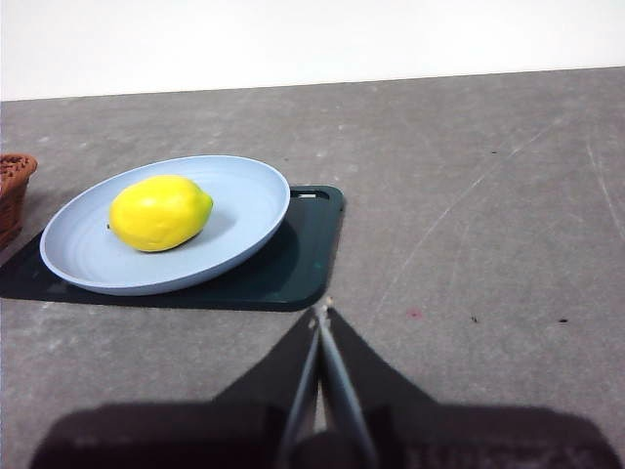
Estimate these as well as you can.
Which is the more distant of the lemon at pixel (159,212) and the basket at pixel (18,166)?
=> The basket.
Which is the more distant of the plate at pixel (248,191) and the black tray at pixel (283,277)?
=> The plate.
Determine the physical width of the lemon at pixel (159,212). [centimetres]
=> Approx. 6.8 centimetres.
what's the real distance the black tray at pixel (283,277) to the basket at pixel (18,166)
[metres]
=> Approx. 0.269 metres.
